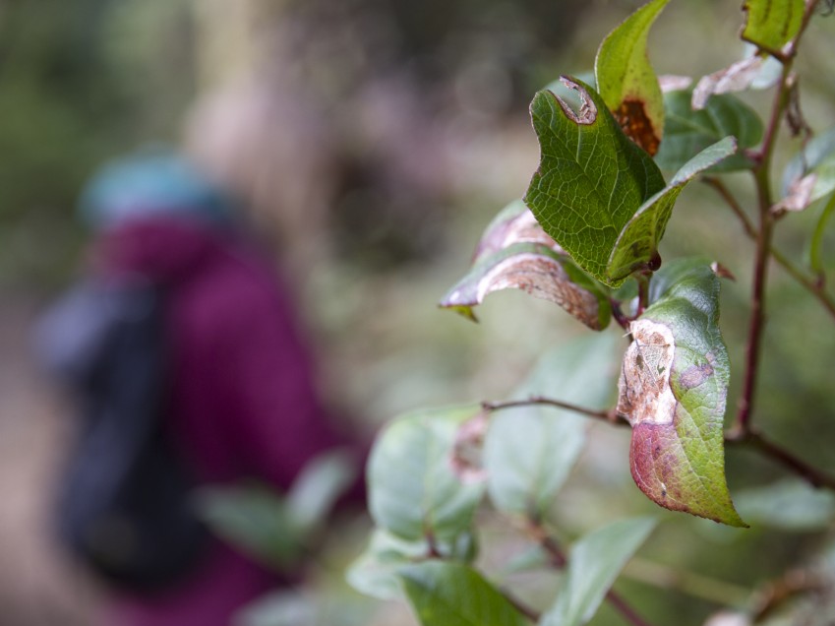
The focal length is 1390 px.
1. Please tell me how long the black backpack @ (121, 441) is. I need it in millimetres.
Around 455 millimetres.
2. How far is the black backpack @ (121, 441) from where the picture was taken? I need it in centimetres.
Around 201.5 centimetres.
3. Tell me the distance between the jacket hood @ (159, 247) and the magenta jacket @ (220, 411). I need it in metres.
Around 0.264 metres.
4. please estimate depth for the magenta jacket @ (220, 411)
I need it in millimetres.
Around 2110 millimetres.
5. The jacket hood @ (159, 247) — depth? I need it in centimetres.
Around 208.4 centimetres.
